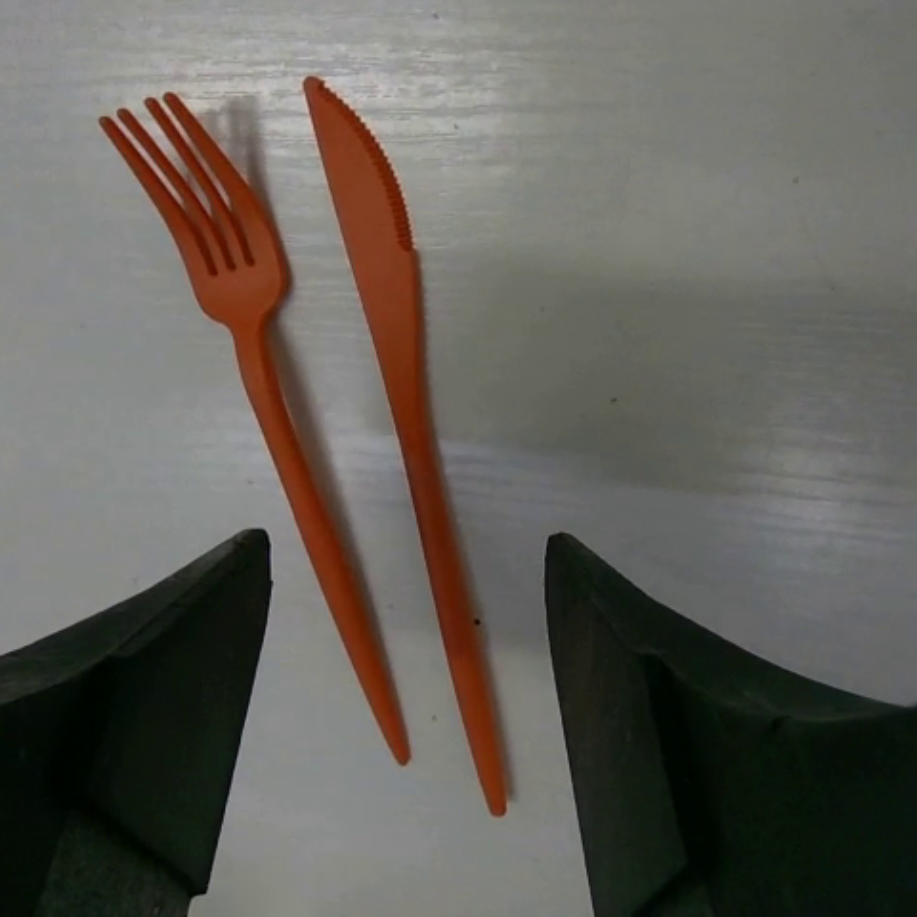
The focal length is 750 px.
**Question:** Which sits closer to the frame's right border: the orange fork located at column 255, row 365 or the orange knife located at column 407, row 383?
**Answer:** the orange knife

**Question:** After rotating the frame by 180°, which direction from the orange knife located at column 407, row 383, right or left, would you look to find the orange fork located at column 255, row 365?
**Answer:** right

